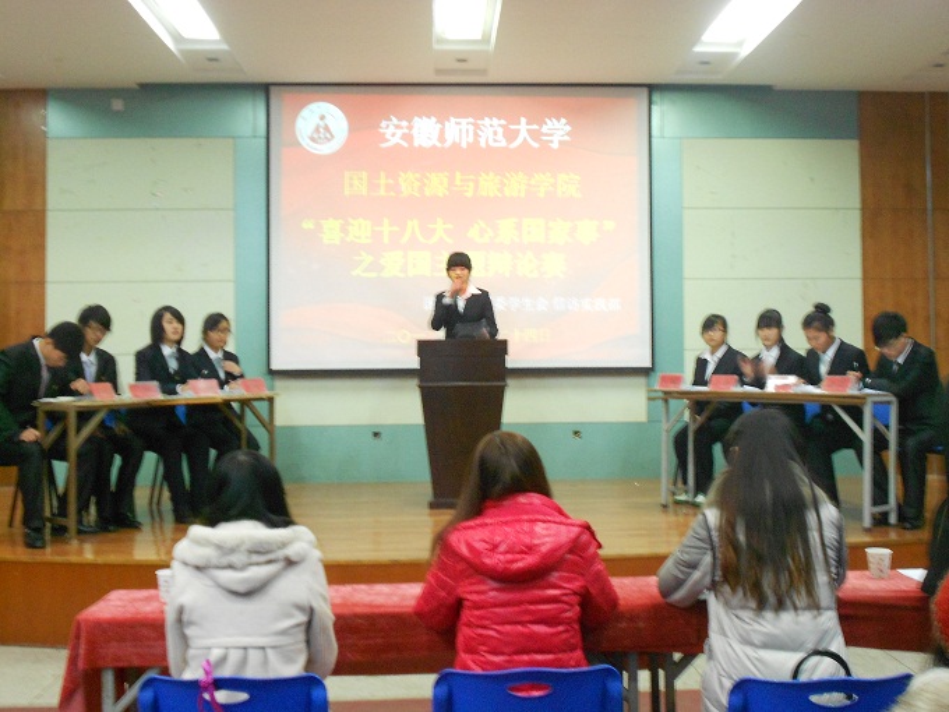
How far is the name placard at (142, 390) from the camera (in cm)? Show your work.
Opposite edges: (128, 391), (161, 391)
Physical span ≈ 19.8 cm
Span in pixels = 161 − 128 = 33 px
Focal length ≈ 1180 px
Depth = focal length × physical span / span in pixels = 1180 × 19.8 / 33 = 708.0 cm
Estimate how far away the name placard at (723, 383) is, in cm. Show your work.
Opposite edges: (708, 382), (738, 382)
Physical span ≈ 19.1 cm
Span in pixels = 738 − 708 = 30 px
Depth = focal length × physical span / span in pixels = 1180 × 19.1 / 30 = 751.3 cm
